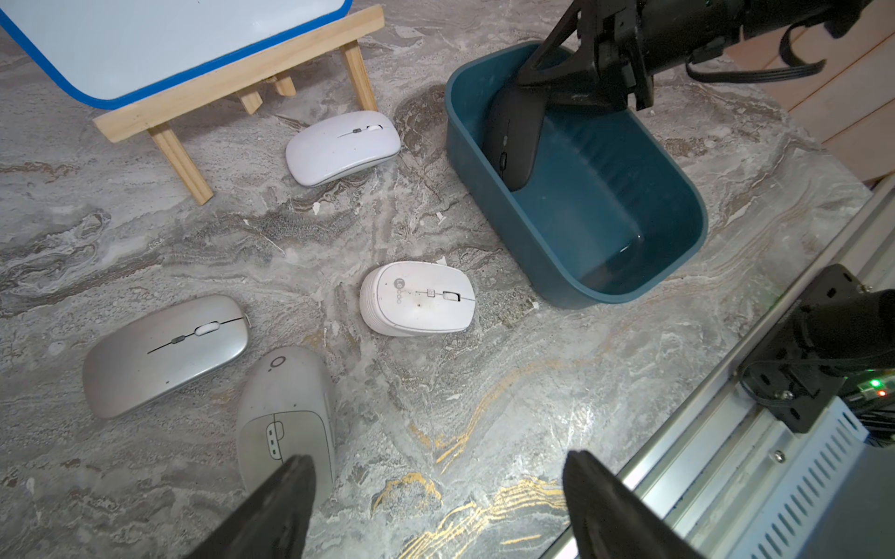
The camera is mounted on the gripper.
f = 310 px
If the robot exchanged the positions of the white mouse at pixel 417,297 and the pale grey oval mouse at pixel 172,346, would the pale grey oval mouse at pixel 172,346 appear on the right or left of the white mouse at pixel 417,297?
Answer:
right
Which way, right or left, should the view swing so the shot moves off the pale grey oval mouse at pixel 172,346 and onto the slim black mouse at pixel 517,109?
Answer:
right
